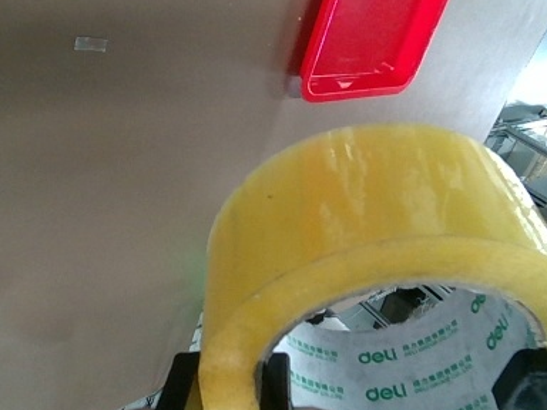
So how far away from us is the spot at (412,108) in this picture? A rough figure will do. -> 102 centimeters
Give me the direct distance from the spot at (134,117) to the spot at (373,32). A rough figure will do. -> 40 centimeters
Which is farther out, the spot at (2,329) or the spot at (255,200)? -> The spot at (2,329)
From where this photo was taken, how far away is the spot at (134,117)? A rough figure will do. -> 60 centimeters
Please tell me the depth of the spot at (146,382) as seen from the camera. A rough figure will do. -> 95 centimeters
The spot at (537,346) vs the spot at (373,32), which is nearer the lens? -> The spot at (537,346)
